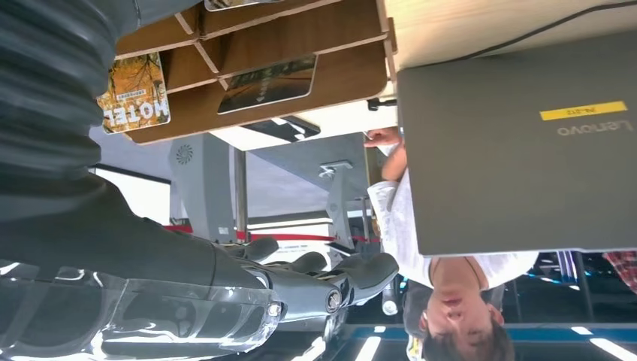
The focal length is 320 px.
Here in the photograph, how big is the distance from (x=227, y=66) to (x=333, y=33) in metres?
0.068

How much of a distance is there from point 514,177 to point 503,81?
0.126 meters

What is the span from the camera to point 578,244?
286 millimetres

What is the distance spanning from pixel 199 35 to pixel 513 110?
333 millimetres

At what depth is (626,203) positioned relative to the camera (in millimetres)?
289

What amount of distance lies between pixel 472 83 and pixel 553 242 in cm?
19.9

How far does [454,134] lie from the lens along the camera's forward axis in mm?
362

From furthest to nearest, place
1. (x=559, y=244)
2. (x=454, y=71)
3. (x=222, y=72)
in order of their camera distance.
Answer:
1. (x=454, y=71)
2. (x=559, y=244)
3. (x=222, y=72)

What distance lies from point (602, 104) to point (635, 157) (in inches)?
2.56

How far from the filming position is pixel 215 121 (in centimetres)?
22.4

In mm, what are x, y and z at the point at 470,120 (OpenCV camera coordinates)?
(173, -72, 364)

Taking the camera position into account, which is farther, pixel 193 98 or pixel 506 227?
pixel 506 227

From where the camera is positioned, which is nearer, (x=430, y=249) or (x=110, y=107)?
(x=110, y=107)

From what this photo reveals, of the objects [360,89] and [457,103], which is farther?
[457,103]

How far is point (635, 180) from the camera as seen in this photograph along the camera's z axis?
0.965 feet

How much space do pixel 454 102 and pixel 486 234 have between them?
0.161 m

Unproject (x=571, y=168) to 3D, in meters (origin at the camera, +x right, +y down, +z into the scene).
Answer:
(0.248, -0.016, 0.313)

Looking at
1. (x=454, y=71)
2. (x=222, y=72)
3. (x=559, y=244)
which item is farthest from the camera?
(x=454, y=71)

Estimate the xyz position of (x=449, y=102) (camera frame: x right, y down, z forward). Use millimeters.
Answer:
(156, -97, 381)

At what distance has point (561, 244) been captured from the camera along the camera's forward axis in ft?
0.948

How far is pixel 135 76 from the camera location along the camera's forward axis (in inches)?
8.33

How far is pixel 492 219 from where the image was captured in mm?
312

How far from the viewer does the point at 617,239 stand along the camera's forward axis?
11.02 inches
